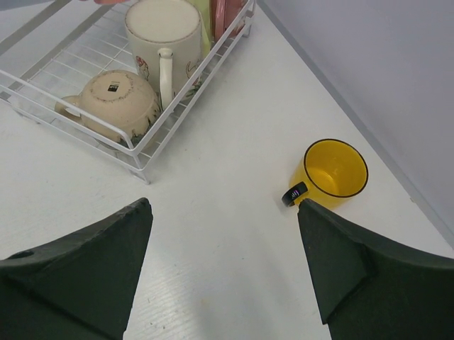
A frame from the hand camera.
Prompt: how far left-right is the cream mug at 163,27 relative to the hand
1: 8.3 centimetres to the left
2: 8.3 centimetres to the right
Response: 1

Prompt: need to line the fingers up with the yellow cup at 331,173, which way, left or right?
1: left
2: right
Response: 2

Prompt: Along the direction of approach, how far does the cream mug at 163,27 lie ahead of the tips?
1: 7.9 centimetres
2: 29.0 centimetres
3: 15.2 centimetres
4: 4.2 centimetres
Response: 2

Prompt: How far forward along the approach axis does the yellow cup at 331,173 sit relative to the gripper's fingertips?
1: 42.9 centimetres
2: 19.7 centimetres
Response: 2

